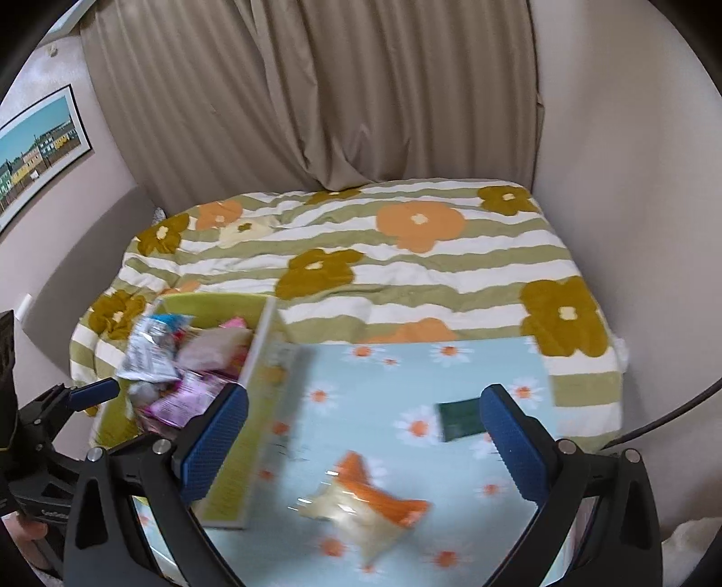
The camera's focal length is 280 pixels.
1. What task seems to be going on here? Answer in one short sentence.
The gripper seems to be moving packets between the box and the table.
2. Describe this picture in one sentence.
Two dark gripper fingers with blue pads reach over a light blue daisy-print surface holding an orange and cream packet, a small dark green item and an open box of packets, with a striped floral bed and a curtain behind.
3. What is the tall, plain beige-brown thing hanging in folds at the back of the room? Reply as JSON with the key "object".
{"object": "curtain"}
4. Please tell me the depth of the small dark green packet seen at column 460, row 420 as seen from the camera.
roughly 31.1 centimeters
